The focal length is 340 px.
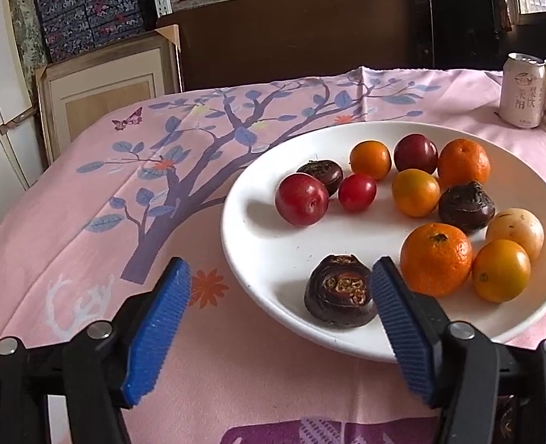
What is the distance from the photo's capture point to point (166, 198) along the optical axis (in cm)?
31.9

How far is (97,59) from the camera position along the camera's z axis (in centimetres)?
101.1

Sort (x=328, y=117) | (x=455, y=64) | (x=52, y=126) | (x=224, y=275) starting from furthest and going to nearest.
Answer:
1. (x=52, y=126)
2. (x=455, y=64)
3. (x=328, y=117)
4. (x=224, y=275)

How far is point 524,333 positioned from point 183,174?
339 mm

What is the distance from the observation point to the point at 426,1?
857 mm

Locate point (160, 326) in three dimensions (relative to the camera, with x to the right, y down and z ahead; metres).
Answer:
(-0.033, 0.031, 0.093)

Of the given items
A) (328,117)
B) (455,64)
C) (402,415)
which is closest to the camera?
(402,415)

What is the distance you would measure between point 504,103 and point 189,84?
3.269 ft

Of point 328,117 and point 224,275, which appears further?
point 328,117

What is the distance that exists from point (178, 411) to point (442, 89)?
52.6cm

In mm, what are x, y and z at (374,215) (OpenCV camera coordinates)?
(78, -4, 254)

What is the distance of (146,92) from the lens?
3.441 feet

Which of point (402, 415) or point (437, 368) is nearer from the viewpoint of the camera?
point (437, 368)

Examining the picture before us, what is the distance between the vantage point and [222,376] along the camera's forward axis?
6.92 inches

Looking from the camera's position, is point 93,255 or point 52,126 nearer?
point 93,255

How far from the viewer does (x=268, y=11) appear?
0.945m

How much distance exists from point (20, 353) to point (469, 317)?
0.207 m

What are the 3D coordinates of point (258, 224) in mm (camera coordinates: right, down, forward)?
(-11, 2, 251)

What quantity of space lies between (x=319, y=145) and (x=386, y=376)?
0.216m

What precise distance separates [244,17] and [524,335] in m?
1.120

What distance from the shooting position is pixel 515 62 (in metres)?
0.304

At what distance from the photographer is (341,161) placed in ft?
1.012

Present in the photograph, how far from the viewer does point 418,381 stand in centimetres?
7.2
